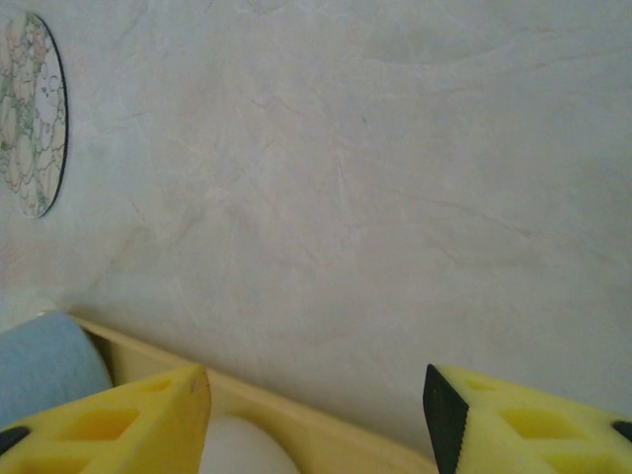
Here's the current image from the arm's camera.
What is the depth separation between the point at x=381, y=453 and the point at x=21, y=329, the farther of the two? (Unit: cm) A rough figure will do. ~12 cm.
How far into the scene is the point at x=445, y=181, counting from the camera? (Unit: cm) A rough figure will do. ~13 cm.
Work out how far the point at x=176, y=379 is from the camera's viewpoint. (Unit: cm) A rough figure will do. ~8 cm.
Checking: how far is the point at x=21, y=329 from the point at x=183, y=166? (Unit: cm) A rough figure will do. ~17 cm.
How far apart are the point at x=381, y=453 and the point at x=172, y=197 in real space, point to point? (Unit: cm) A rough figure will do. ~17 cm.
